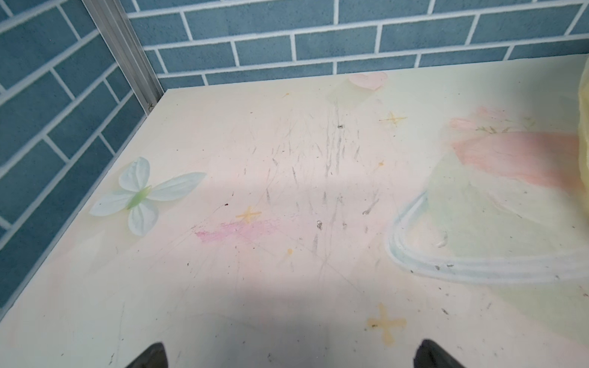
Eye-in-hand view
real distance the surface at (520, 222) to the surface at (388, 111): 16.8 centimetres
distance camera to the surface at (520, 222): 19.8 centimetres
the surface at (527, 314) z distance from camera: 15.6 centimetres
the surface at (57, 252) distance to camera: 22.1 centimetres
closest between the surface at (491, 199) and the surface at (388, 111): The surface at (491, 199)
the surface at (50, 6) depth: 31.7 centimetres
